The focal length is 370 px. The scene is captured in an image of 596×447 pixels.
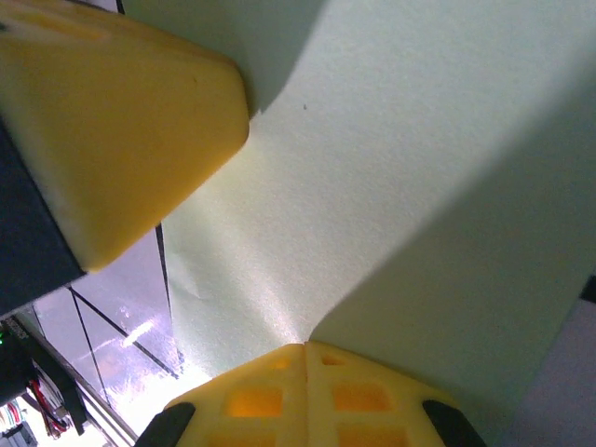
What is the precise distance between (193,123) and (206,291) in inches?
2.51

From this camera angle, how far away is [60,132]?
47mm

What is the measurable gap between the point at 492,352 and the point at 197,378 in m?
0.114

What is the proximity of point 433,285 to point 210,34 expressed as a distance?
0.213ft

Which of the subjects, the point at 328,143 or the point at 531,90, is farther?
the point at 328,143

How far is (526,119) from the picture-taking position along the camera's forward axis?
0.154ft

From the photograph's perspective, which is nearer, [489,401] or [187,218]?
[489,401]

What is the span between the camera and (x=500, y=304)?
0.058 m

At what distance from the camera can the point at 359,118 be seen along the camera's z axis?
61 mm

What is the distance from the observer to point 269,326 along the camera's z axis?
0.099 metres

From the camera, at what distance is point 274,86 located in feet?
0.227

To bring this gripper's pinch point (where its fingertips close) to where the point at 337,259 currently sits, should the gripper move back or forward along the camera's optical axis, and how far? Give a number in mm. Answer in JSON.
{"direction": "back", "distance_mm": 18}

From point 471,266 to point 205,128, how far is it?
0.166 feet

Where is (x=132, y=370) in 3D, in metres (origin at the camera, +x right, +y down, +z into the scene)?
(-0.085, 0.074, 0.189)

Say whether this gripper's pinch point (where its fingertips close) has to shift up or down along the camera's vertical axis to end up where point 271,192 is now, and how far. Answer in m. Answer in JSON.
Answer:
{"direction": "up", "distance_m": 0.042}

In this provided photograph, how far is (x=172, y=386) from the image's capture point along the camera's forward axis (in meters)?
0.162

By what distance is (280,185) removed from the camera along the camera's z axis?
78 millimetres

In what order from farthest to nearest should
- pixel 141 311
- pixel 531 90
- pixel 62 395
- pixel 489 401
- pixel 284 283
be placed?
pixel 62 395
pixel 141 311
pixel 284 283
pixel 489 401
pixel 531 90

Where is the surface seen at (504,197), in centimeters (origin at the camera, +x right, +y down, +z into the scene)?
(2.9, -0.4, 5.2)

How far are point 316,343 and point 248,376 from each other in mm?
21

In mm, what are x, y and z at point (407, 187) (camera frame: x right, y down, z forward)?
(18, -7, 60)

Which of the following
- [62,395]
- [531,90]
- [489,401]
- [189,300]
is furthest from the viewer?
[62,395]

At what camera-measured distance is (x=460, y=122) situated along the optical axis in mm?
52

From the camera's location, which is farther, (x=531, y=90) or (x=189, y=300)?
(x=189, y=300)

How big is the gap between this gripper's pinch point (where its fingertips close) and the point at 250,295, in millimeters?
23

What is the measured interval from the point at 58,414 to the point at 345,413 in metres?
0.357

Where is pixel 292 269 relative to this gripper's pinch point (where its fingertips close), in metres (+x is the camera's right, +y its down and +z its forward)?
(-0.003, -0.025, -0.008)
